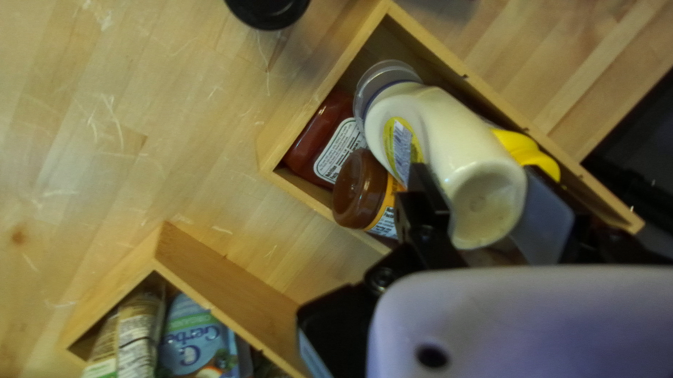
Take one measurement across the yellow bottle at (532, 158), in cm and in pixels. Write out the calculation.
True size ~ 4.5 cm
Edge pixels: (502, 130), (558, 182)
Size in the image = sqrt((558 - 502)**2 + (182 - 130)**2) = 76 px
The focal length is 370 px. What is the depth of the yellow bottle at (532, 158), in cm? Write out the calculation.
Distance = focal length * true size / size in the image = 370 * 4.5 / 76 = 21.9 cm
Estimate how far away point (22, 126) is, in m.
0.273
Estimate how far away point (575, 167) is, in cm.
27.6
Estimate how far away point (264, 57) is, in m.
0.289
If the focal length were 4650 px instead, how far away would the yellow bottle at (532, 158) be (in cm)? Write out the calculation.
Distance = focal length * true size / size in the image = 4650 * 4.5 / 76 = 275.3 cm
